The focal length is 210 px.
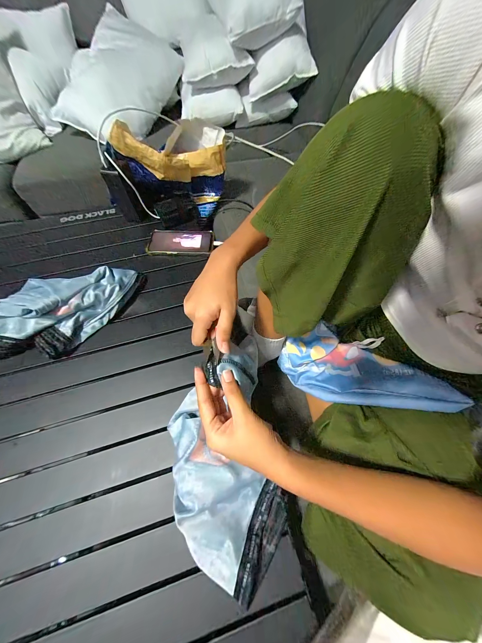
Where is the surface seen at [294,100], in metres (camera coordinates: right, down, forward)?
(0.219, -0.911, 0.873)

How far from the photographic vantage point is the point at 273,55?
2.505 ft

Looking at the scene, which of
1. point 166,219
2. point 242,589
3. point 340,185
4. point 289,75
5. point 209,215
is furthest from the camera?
point 289,75

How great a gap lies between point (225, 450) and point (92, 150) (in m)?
1.25

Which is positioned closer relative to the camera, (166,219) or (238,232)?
(238,232)

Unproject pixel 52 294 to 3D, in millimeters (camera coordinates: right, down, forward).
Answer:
(-353, -51, 396)

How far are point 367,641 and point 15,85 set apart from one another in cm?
168.9

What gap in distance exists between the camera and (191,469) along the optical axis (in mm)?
301

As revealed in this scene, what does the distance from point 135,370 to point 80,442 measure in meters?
0.13

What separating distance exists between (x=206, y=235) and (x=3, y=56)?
1.01 m

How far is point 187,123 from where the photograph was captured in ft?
1.75

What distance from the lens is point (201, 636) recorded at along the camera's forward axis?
25.0 centimetres

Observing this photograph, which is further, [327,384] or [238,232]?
[327,384]

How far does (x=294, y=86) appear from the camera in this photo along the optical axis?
0.82 meters

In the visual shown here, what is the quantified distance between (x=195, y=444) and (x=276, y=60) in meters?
1.25

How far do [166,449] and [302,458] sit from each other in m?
0.22

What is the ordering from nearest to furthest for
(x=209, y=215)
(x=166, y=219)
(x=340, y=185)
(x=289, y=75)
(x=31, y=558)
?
(x=340, y=185)
(x=31, y=558)
(x=166, y=219)
(x=209, y=215)
(x=289, y=75)

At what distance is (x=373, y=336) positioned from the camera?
0.37 meters

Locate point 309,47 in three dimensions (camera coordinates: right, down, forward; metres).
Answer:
(0.253, -1.008, 0.779)

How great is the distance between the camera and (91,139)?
88.1 centimetres

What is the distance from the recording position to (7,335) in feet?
1.27

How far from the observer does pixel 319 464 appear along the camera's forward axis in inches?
9.20

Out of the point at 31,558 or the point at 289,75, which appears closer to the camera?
the point at 31,558
